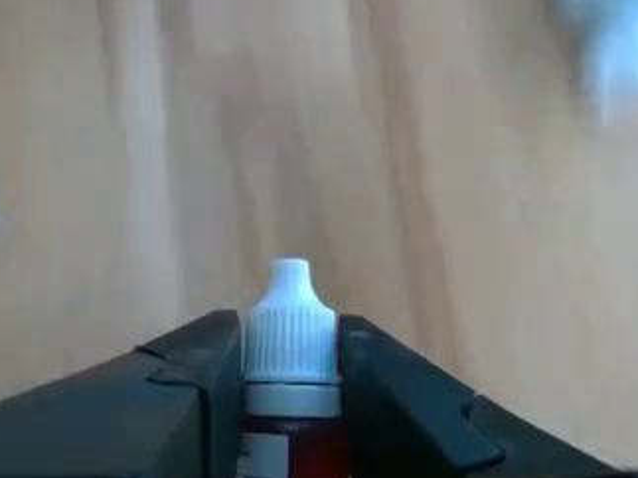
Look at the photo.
Operator: Please report the distance between the lens and the small red-bodied food coloring bottle.
Robot: 8.9 centimetres
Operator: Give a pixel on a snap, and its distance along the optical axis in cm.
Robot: Not in view
